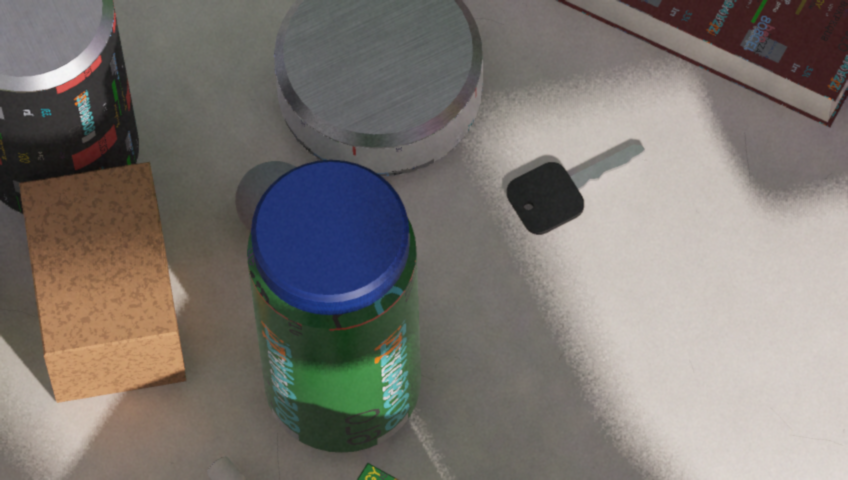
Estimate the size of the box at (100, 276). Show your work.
Real size ≈ 8.8 cm
Opposite edges: (83, 173), (119, 392)
Size in the image = sqrt((119 - 83)^2 + (392 - 173)^2) = 222 px
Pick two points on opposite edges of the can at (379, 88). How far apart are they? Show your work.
Real size ≈ 8.3 cm
Opposite edges: (277, 88), (482, 88)
Size in the image = 482 - 277 = 205 px
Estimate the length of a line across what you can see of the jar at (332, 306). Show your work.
Real size ≈ 6.1 cm
Opposite edges: (254, 309), (417, 303)
Size in the image = sqrt((417 - 254)^2 + (309 - 303)^2) = 163 px
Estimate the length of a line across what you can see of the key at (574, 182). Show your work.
Real size ≈ 6.0 cm
Opposite edges: (516, 212), (644, 148)
Size in the image = sqrt((644 - 516)^2 + (212 - 148)^2) = 143 px
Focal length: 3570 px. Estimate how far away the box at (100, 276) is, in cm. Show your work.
Depth = focal length * real size / size in the image = 3570 * 8.8 / 222 = 141.5 cm
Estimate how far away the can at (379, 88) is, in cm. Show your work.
Depth = focal length * real size / size in the image = 3570 * 8.3 / 205 = 144.5 cm
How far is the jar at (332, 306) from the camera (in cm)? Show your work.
Depth = focal length * real size / size in the image = 3570 * 6.1 / 163 = 133.6 cm
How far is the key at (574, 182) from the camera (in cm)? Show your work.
Depth = focal length * real size / size in the image = 3570 * 6.0 / 143 = 149.8 cm
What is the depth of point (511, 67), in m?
1.484
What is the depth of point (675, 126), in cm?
147.2
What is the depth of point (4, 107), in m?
1.364
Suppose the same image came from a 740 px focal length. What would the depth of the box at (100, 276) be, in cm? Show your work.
Depth = focal length * real size / size in the image = 740 * 8.8 / 222 = 29.3 cm
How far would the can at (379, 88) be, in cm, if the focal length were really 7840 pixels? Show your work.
Depth = focal length * real size / size in the image = 7840 * 8.3 / 205 = 317.4 cm
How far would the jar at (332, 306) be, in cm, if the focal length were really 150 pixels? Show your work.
Depth = focal length * real size / size in the image = 150 * 6.1 / 163 = 5.6 cm
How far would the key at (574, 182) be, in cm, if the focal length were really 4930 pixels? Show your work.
Depth = focal length * real size / size in the image = 4930 * 6.0 / 143 = 206.9 cm
